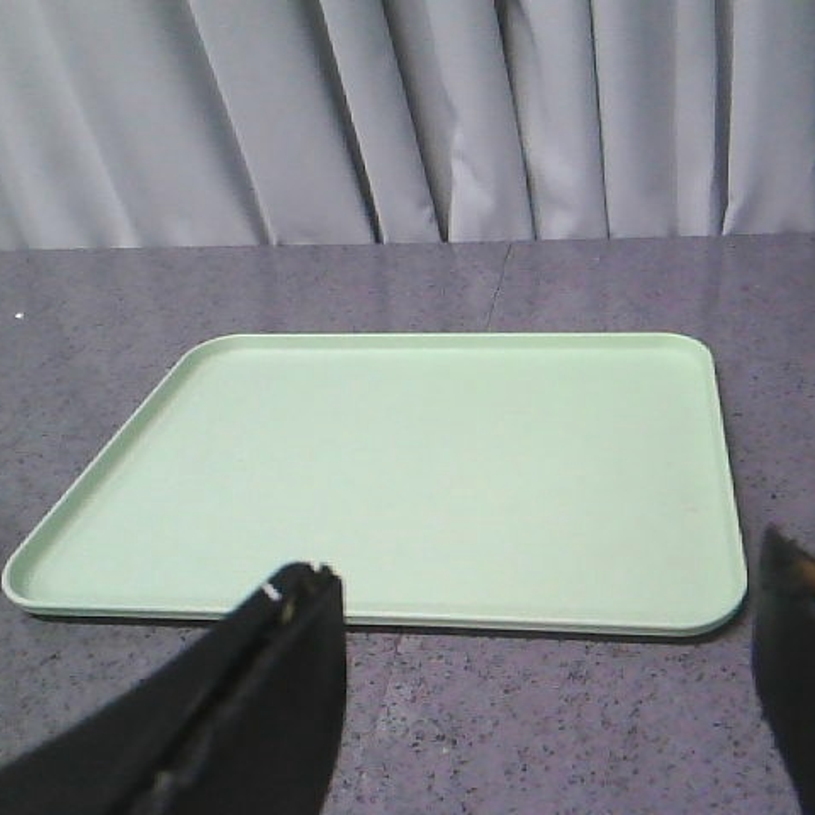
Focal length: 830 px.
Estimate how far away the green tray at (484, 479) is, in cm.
47.9
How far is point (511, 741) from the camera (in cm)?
34.8
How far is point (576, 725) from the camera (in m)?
0.352
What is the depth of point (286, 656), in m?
0.095
